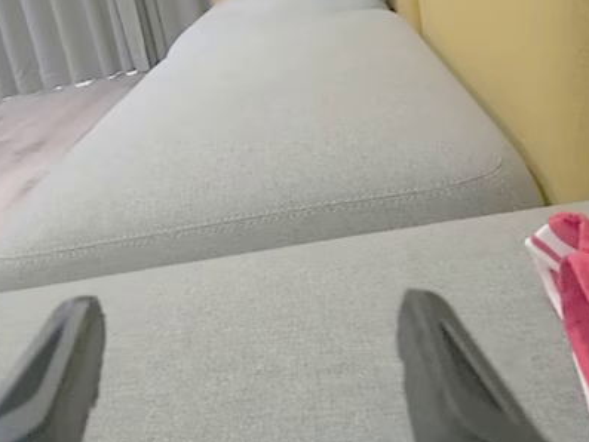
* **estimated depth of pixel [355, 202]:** 65 cm
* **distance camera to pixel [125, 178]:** 75 cm
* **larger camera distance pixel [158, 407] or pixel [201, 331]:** pixel [201, 331]
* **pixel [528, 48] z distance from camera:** 70 cm
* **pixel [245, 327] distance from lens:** 37 cm
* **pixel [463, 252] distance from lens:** 42 cm
